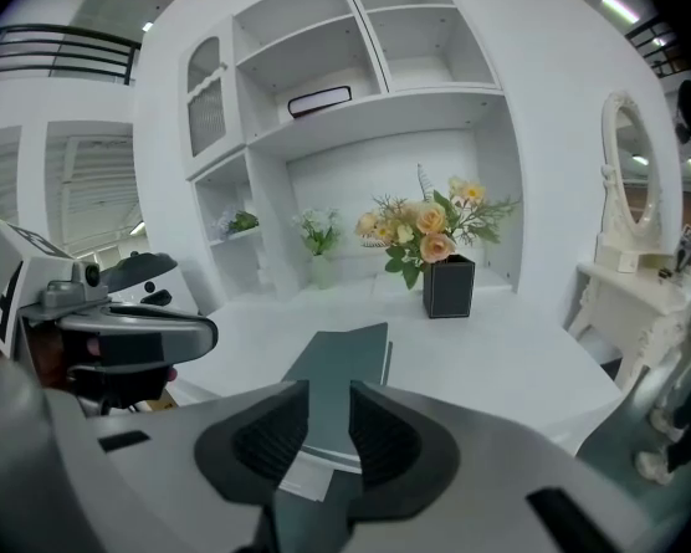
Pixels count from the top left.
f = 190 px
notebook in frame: yes
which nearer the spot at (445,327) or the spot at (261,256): the spot at (445,327)
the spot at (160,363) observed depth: 78 mm
